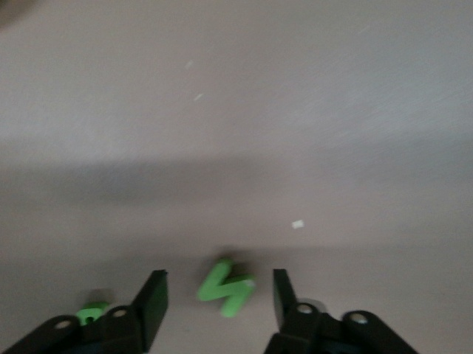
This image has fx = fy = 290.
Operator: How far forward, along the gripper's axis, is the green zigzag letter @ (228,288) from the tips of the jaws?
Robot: 1.0 inches
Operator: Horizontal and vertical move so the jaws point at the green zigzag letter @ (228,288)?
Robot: 0.2 inches to the right, 0.7 inches down
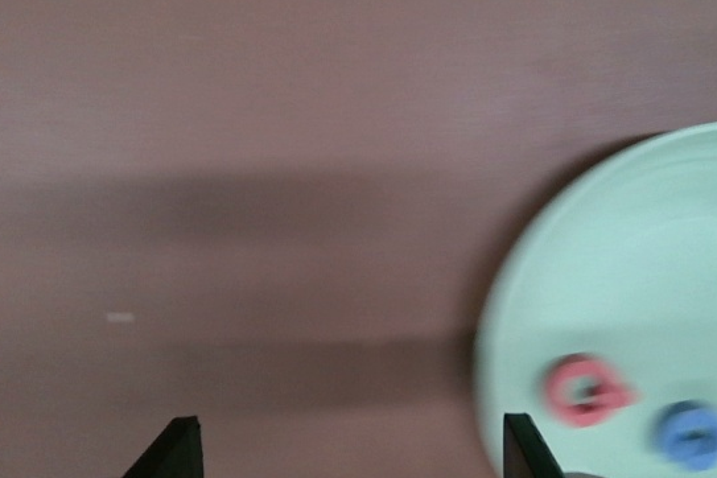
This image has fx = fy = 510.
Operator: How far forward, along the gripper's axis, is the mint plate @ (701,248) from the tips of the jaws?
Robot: 2.4 inches
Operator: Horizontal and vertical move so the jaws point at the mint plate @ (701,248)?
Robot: 5.9 inches to the right, 1.9 inches up
